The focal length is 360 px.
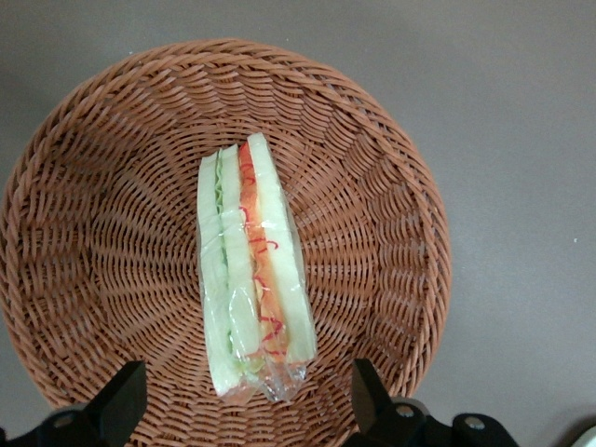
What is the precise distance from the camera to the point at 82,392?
10.01 inches

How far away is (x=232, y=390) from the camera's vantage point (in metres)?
0.158

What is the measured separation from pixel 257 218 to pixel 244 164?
0.140 feet

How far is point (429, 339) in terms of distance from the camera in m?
0.232

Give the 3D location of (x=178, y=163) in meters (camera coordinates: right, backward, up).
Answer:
(-0.089, -0.263, 0.047)

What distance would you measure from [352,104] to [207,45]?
93mm

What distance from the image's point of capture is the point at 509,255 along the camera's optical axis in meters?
0.286

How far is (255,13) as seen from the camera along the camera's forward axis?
26.4cm

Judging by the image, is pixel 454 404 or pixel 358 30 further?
pixel 454 404

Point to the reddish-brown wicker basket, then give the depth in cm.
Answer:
(93, 233), 27.1 cm

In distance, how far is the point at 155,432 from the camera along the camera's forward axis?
0.261 m

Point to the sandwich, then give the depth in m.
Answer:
(252,270), 0.174 m

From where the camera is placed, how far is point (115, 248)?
0.271 m

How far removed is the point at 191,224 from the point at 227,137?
7.0 centimetres

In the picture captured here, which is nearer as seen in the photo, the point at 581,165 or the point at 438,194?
the point at 438,194

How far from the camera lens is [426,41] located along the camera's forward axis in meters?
0.267

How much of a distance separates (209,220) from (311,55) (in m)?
0.154

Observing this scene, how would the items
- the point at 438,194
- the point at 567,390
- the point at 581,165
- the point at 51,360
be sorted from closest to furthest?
the point at 438,194 → the point at 51,360 → the point at 581,165 → the point at 567,390

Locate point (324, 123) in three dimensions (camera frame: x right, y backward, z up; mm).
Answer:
(16, -238, 69)
